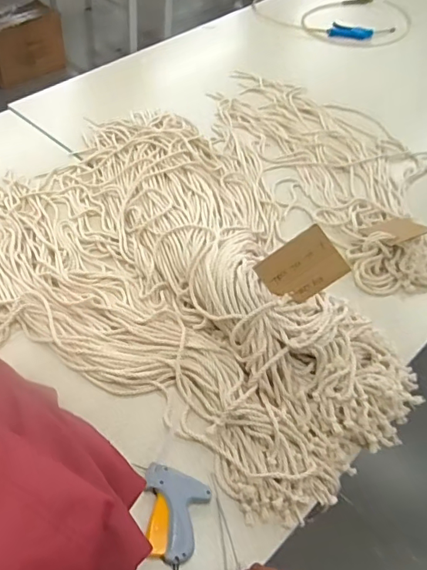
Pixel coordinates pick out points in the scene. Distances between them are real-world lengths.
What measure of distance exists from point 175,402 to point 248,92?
0.982m

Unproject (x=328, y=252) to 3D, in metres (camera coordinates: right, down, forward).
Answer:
(0.163, -0.044, 0.730)

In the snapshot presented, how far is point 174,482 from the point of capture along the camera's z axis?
62.5 cm

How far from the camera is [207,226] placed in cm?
90.3

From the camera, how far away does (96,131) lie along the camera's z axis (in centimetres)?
115.4

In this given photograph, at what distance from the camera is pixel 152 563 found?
0.564m

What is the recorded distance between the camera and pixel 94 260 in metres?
0.899

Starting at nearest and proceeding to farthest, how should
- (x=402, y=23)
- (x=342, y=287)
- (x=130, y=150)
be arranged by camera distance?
(x=342, y=287) < (x=130, y=150) < (x=402, y=23)

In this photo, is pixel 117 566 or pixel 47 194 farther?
pixel 47 194

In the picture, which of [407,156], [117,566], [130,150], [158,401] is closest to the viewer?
[117,566]

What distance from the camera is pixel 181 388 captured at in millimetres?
740

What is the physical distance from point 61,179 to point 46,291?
35.4 centimetres

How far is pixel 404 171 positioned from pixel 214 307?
2.252ft

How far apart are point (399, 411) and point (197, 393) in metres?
0.314

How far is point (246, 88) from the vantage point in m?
1.401

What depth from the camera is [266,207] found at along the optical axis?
1064 millimetres

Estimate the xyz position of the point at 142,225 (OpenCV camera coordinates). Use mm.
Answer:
(-147, -116, 936)

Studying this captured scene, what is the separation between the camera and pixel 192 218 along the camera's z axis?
0.933 m

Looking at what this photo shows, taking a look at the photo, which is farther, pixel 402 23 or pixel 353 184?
pixel 402 23

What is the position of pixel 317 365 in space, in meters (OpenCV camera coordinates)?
(0.153, 0.126, 0.733)

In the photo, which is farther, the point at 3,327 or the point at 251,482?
the point at 3,327

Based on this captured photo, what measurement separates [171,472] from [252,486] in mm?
113

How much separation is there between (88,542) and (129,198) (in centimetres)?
77.6
